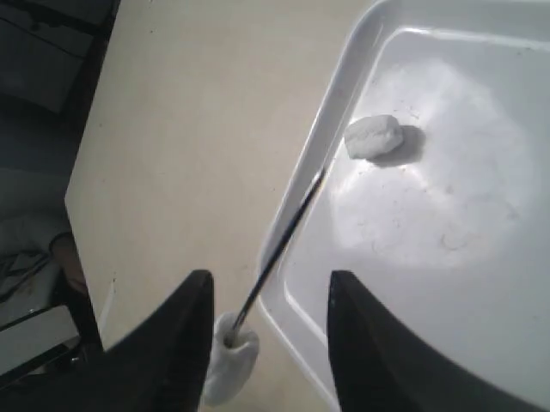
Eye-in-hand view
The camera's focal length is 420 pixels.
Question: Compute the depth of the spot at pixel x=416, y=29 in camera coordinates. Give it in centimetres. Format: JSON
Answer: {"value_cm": 20.9}

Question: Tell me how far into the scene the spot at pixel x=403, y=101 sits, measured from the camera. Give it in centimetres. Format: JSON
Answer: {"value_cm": 20.8}

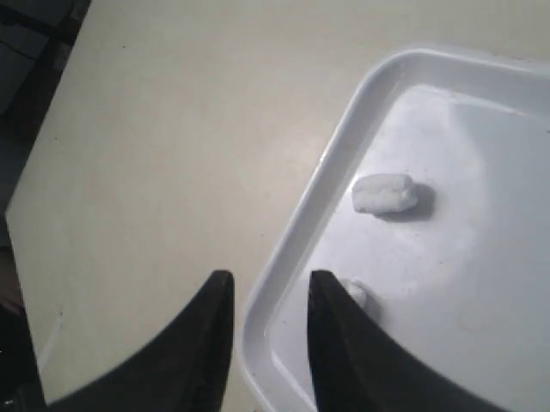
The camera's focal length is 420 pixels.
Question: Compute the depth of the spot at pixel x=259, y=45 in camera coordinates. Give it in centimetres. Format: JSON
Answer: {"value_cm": 32.2}

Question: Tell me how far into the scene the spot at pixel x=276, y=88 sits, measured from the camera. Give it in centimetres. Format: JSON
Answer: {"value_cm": 29.2}

